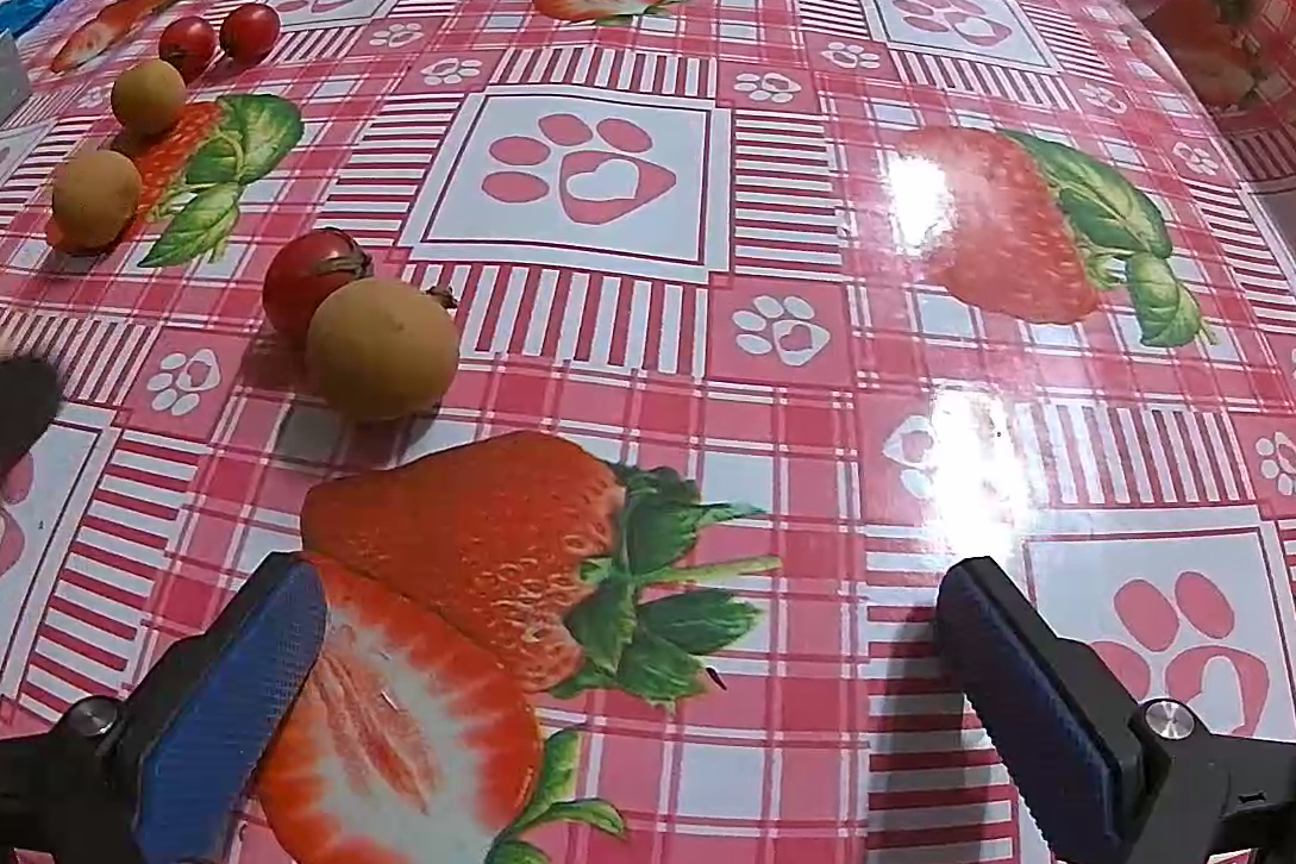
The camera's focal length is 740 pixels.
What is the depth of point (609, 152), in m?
0.183
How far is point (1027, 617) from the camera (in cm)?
8.5
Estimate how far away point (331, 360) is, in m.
0.119
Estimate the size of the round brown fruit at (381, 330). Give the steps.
Physical size ≈ 2.5 cm
Opposite edges: (381, 279), (381, 420)
Size in the image = 420 - 279 = 141 px
